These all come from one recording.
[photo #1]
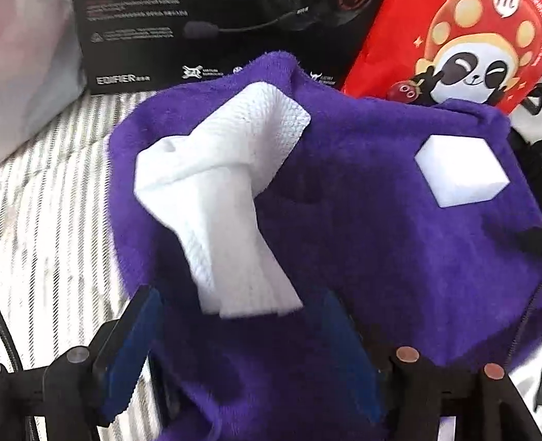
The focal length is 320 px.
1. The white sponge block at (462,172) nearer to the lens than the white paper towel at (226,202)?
nope
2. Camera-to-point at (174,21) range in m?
about 0.167 m
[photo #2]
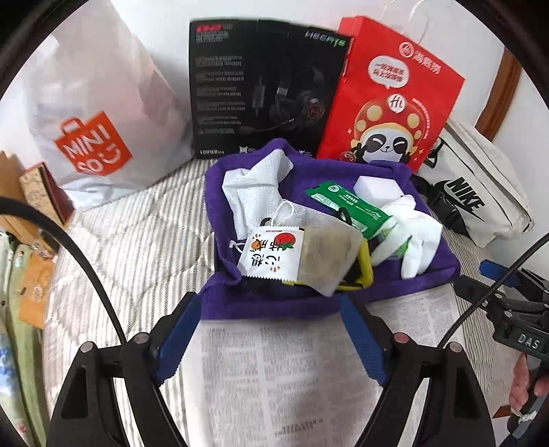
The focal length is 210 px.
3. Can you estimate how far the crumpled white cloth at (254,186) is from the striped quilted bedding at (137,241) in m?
about 0.165 m
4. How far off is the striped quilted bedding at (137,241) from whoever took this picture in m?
about 0.234 m
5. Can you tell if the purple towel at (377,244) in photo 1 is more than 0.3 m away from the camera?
nope
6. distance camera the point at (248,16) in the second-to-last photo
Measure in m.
about 0.177 m
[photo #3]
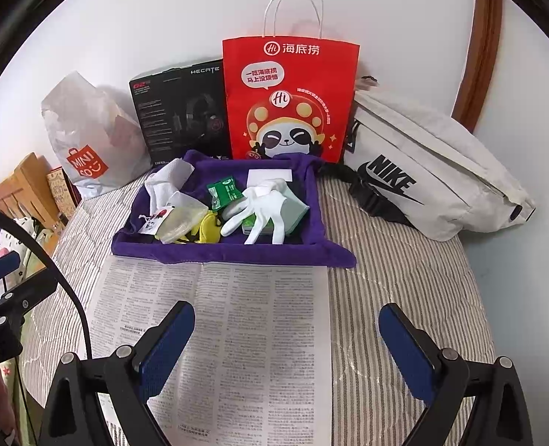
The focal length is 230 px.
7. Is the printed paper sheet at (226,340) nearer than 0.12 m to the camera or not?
nope
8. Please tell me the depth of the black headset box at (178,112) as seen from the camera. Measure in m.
about 0.403 m
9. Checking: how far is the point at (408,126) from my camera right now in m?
about 0.307 m
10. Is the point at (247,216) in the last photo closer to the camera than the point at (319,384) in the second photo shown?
nope
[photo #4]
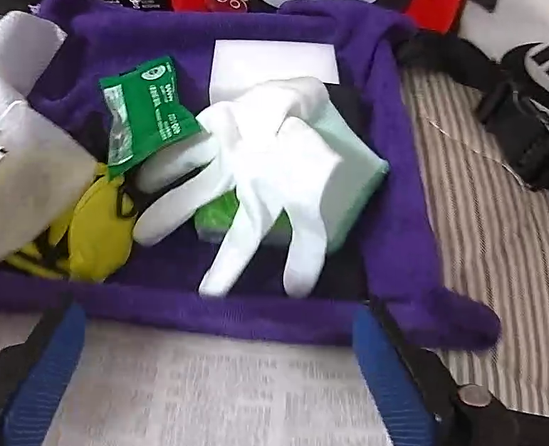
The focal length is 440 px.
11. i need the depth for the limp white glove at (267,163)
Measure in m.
about 0.197 m
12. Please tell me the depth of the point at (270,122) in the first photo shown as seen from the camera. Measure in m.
about 0.147 m
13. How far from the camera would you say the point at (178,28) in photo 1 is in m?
about 0.172 m
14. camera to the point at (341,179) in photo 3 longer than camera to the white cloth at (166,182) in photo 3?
yep
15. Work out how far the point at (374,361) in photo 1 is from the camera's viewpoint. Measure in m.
about 0.076 m
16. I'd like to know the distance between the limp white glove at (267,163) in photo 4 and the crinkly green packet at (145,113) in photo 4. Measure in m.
about 0.102 m
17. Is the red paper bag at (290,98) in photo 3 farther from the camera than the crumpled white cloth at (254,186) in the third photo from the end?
yep
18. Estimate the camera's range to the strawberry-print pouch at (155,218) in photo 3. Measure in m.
about 0.354 m
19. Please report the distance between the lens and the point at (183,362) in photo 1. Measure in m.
about 0.123 m
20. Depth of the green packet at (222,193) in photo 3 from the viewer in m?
about 0.404 m
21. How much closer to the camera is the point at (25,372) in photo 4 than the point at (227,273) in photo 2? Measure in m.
0.120 m
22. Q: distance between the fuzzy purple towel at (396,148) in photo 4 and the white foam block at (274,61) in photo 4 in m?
about 0.094 m
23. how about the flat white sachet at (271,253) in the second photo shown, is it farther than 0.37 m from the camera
nope
